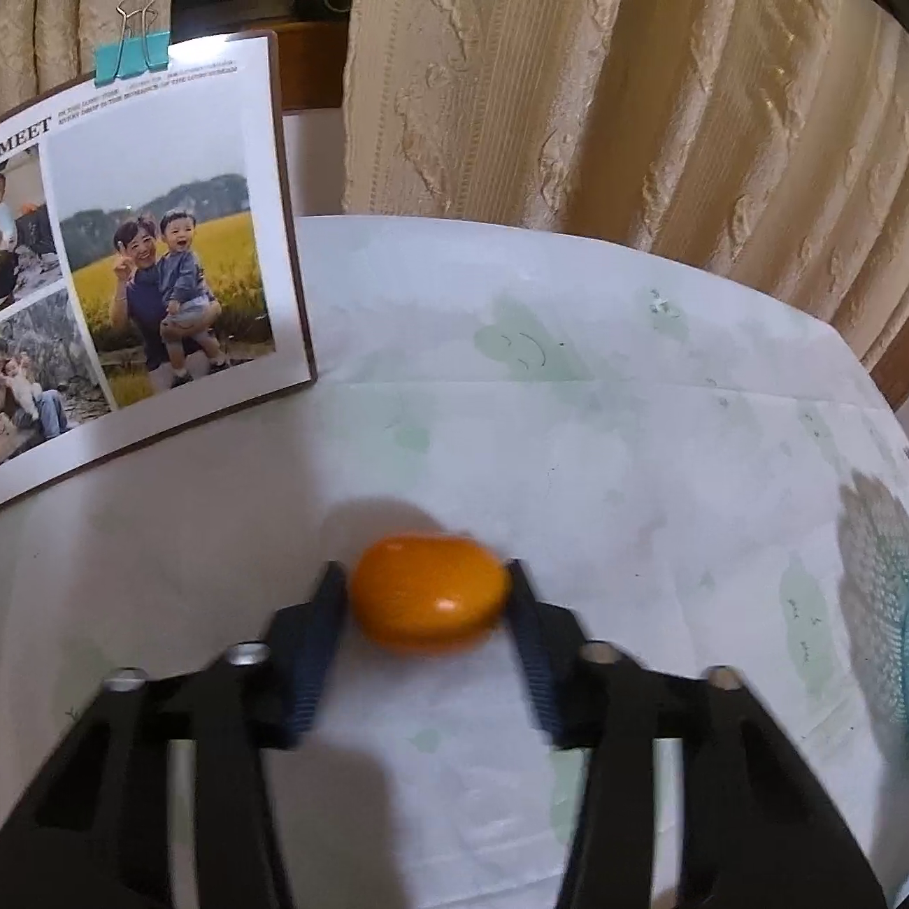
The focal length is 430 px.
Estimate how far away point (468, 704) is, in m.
0.109
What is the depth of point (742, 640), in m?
0.123
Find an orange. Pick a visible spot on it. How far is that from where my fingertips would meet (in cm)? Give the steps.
Where the fingertips would meet: pixel (423, 573), depth: about 13.1 cm
Orange: pixel (430, 594), depth: about 9.7 cm
Forward = object depth - fingertip depth = 9.7 - 13.1 = -3.4 cm
Right of the fingertips: about 0.2 cm
Down from the fingertips: about -0.4 cm
Distance = sqrt(forward^2 + right^2 + down^2) = sqrt((-3.4)^2 + 0.2^2 + (-0.4)^2) = 3.4 cm
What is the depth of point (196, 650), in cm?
10.7
